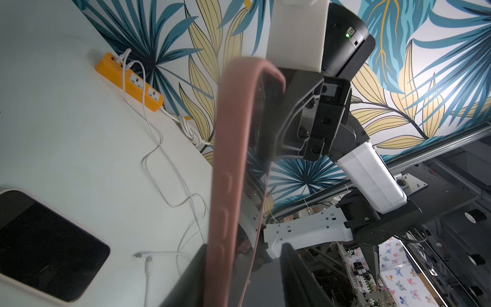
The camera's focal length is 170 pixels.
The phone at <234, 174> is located 6 cm from the end effector's fingertips.
